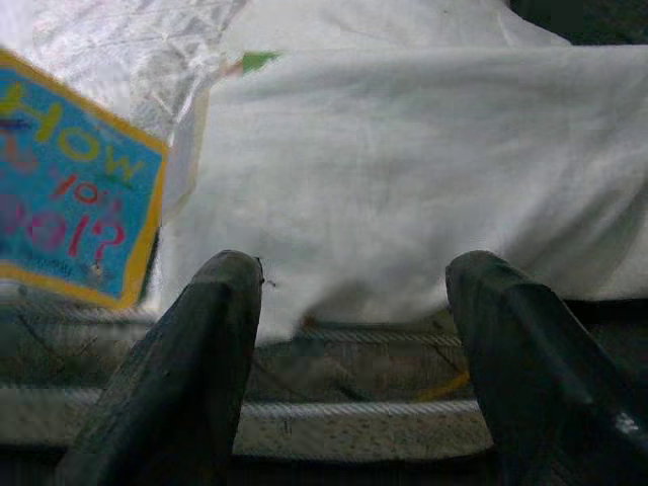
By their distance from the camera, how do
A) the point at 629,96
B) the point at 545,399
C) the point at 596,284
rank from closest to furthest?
1. the point at 545,399
2. the point at 629,96
3. the point at 596,284

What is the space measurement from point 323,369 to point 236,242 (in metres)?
0.116

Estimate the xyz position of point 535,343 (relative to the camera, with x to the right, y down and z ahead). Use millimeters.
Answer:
(33, 16, 64)

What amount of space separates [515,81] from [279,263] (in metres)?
0.170

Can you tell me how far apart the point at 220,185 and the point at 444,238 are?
140mm

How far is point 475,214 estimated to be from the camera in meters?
0.238

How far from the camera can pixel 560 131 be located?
0.228 meters

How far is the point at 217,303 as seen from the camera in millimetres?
71

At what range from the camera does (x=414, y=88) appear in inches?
9.20

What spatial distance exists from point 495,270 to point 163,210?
0.745 feet

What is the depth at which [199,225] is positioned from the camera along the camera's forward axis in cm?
26.0

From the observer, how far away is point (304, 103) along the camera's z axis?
24.6 centimetres

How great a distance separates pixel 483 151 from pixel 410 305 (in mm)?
101

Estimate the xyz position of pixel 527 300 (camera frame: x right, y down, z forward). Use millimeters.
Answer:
(35, 10, 71)

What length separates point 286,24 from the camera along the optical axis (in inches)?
11.51

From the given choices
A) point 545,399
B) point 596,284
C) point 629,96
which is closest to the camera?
point 545,399

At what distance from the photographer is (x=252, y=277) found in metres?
0.090

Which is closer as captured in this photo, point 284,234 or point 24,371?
point 284,234

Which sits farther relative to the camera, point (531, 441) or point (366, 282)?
point (366, 282)

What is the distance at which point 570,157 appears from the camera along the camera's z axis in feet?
0.751

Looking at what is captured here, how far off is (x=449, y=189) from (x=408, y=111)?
51 millimetres

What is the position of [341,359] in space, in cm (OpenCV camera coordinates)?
(1.3, 8.7, 29.7)

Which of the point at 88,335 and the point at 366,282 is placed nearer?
the point at 366,282
